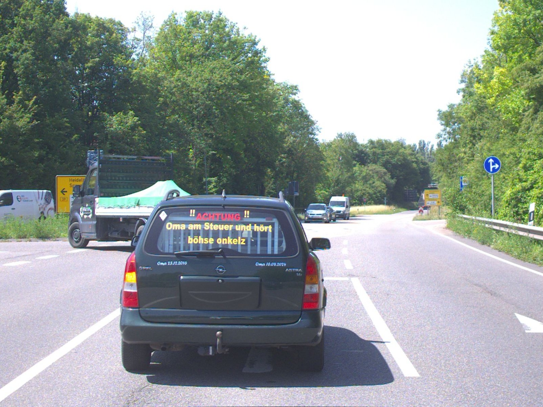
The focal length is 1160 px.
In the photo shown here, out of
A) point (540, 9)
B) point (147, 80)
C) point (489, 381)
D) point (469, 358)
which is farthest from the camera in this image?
point (147, 80)

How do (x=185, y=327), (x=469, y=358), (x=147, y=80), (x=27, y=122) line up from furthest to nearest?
(x=147, y=80) > (x=27, y=122) > (x=469, y=358) > (x=185, y=327)

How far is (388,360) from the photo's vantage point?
10.4 meters

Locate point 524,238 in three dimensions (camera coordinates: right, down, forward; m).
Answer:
(6.32, 0.88, 29.01)

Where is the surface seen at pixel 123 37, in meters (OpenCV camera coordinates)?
(-9.48, -10.51, 74.34)

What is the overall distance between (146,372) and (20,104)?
5129 cm

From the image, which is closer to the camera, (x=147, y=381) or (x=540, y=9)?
(x=147, y=381)

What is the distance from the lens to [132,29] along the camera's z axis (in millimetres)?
79910

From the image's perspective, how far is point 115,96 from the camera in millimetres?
73625

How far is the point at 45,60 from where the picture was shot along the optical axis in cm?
6226

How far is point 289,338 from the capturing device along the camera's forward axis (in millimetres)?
8714

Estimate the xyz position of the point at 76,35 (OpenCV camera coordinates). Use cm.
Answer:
(-1066, -913, 6375)

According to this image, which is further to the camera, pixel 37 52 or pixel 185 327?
pixel 37 52

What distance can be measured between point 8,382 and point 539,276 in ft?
46.2

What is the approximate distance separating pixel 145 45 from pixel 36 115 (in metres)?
21.0

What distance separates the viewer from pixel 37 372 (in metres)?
9.42

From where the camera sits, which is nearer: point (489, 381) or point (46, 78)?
point (489, 381)

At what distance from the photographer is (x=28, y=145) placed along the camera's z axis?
58.9m

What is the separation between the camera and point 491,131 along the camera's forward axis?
68.4 m

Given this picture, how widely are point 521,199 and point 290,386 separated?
32674 millimetres

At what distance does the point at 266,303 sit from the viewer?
8.72 metres

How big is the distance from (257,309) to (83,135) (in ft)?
200

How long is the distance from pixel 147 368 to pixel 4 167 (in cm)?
5115
